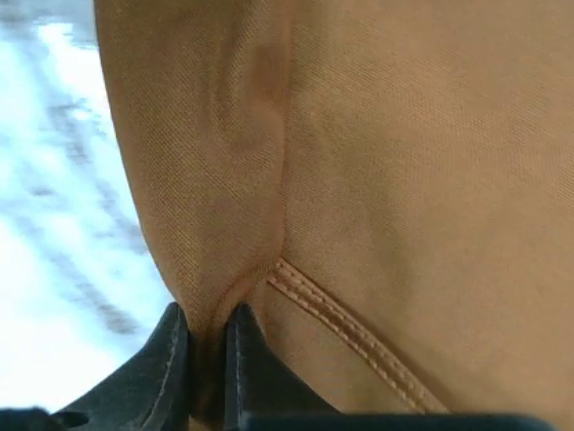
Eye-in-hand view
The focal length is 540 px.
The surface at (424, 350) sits 15.9cm from the camera.
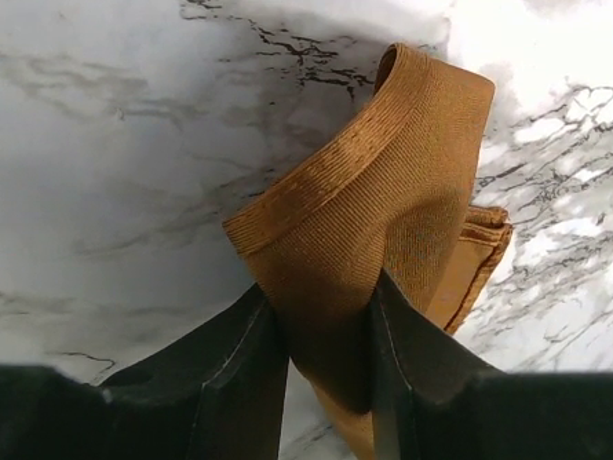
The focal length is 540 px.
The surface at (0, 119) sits 9.7cm from the camera.
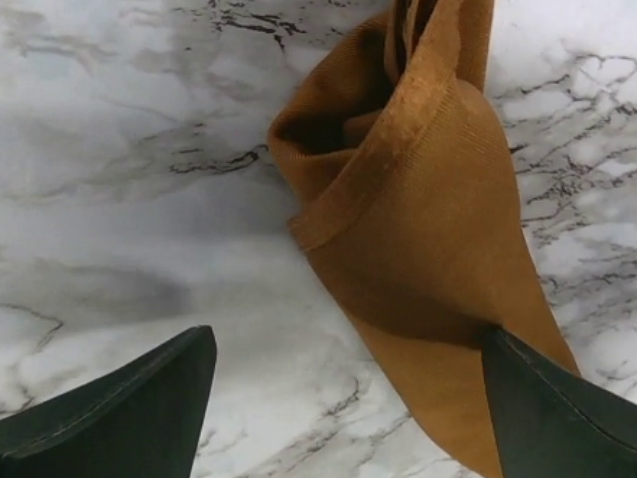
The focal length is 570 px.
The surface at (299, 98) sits 13.7cm from the camera.
